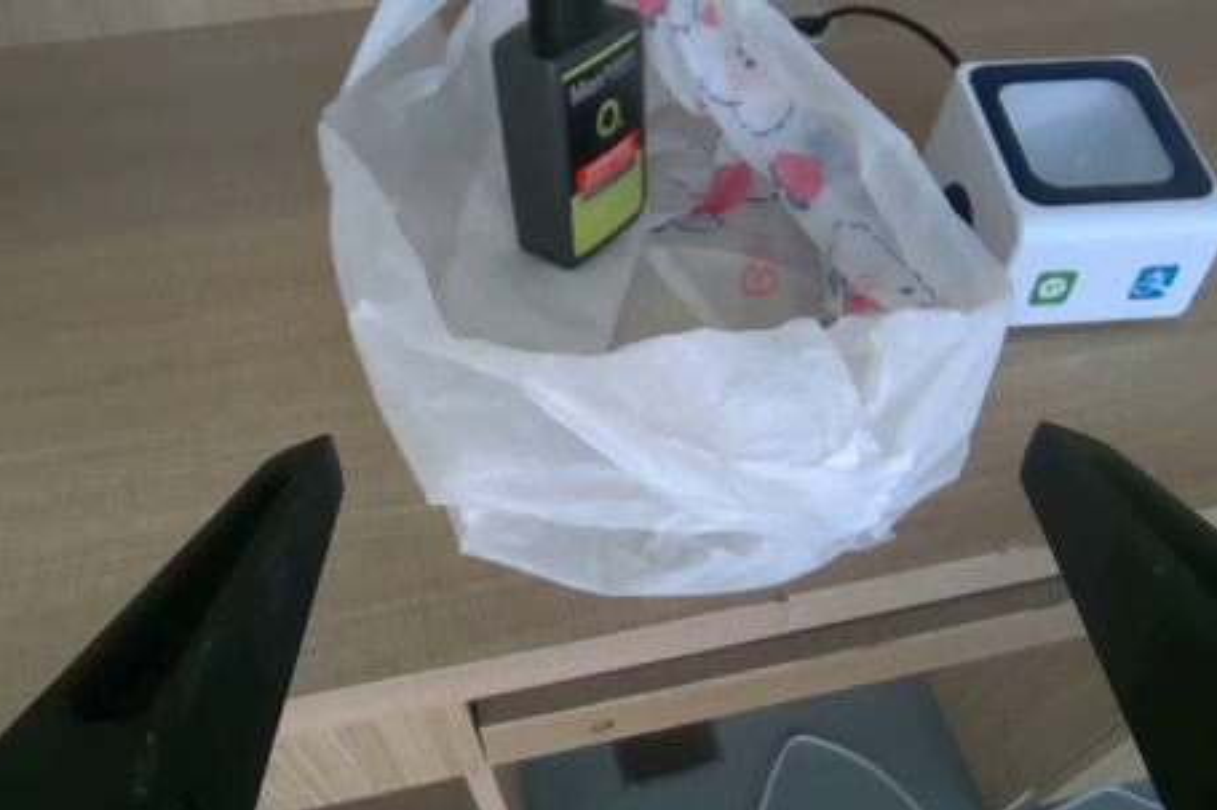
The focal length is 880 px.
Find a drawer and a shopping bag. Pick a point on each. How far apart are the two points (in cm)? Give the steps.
Drawer: pixel (811, 672), depth ≈ 41.4 cm
Shopping bag: pixel (661, 402), depth ≈ 22.8 cm
Difference across the image ≈ 13.4 cm
Depth difference = 41.4 - 22.8 = 18.6 cm
Straight-line distance = √(difference across the image² + depth difference²) = √(13.4² + 18.6²) = 22.9 cm
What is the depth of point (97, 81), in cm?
49.9
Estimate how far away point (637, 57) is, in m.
0.356
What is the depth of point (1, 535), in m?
0.321
